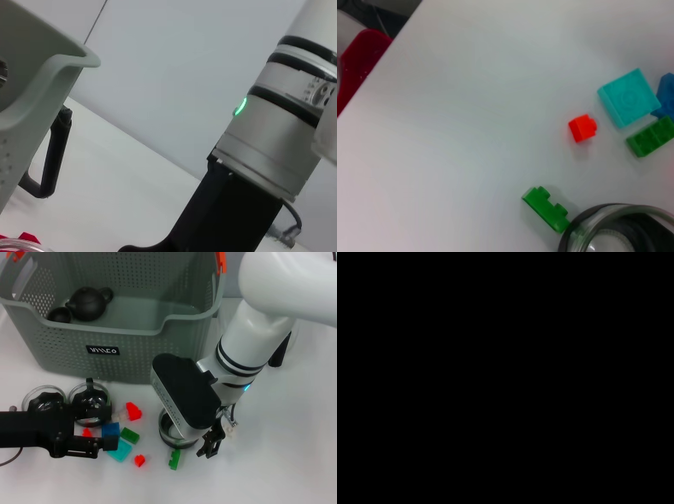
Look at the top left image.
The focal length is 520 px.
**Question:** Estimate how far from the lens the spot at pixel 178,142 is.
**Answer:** 0.912m

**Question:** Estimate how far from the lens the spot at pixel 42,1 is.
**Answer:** 0.938m

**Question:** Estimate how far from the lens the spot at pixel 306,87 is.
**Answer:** 0.319m

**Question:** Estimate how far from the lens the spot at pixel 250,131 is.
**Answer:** 0.328m

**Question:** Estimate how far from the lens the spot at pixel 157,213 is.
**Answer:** 0.677m

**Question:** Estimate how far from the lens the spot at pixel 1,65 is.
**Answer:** 0.476m

